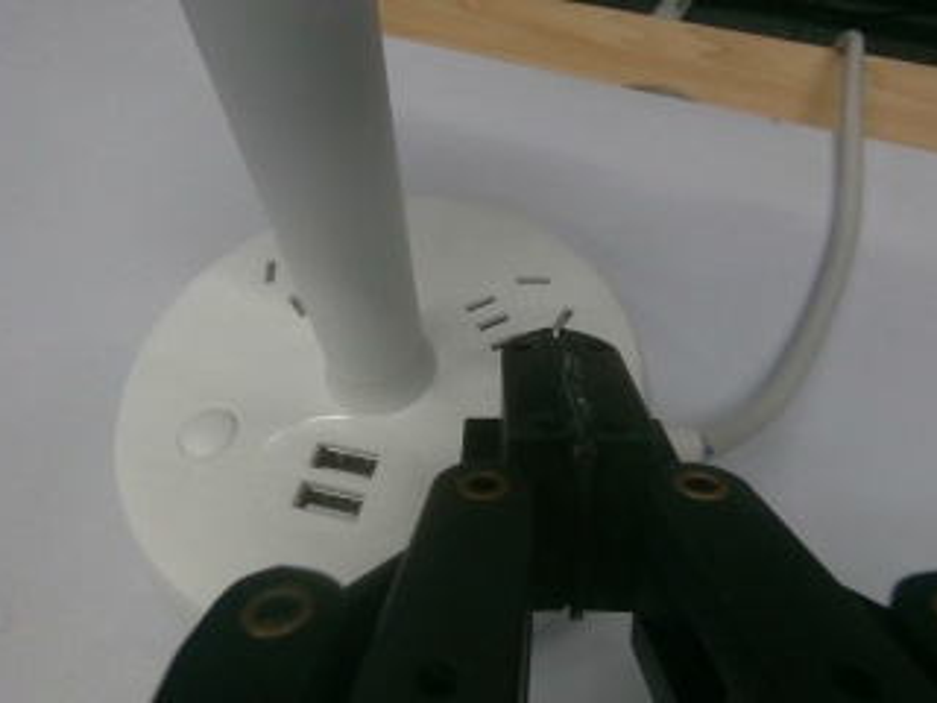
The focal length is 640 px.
Operator: Estimate the camera's range to the round button.
A) 2.5 inches
B) 5.3 inches
Robot: B) 5.3 inches
Operator: Checking: how far is the upright stem from my camera right now?
A) 3.6 inches
B) 0.8 inches
C) 1.7 inches
Robot: A) 3.6 inches
Operator: Estimate the round button's real width, not how big it looks in the image.
Robot: 0.5 inches
